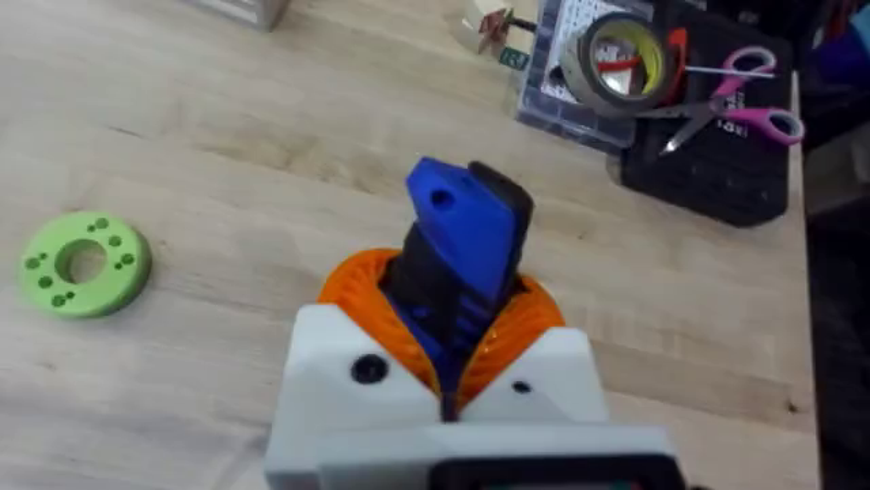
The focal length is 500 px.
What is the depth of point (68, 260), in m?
0.42
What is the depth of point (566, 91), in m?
0.53
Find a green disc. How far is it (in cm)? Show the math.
Pixel: (79, 230)
Edge pixels: (84, 211), (84, 316)
Size in the image = 316 - 211 = 105 px
True size ≈ 8.8 cm
Distance from the camera = focal length × true size / size in the image = 500 × 8.8 / 105 = 41.9 cm
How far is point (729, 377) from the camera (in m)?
0.52
